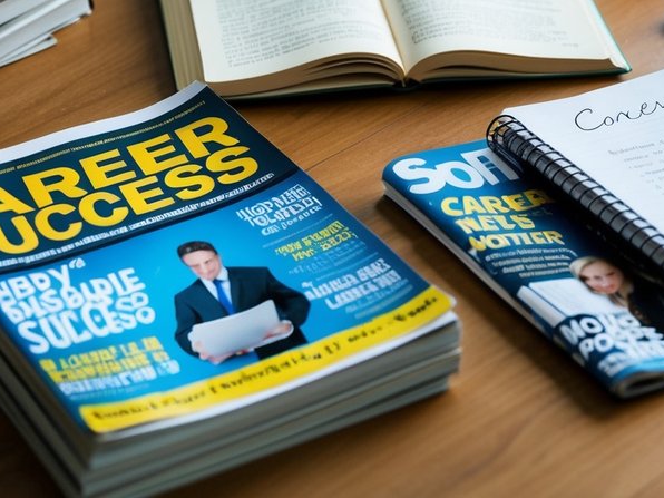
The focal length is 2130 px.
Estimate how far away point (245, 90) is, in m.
1.34
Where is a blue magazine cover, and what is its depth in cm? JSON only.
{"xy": [593, 277], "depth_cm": 118.8}
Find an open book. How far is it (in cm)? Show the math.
Position in the image: (377, 5)
Endpoints: (162, 5), (592, 5)
Span in the image = 592 - 162 = 430 px
Actual span ≈ 28.2 cm
Distance from the camera = focal length * actual span / span in the image = 2130 * 28.2 / 430 = 139.7 cm
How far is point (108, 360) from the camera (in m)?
1.10
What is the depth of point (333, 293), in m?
1.15
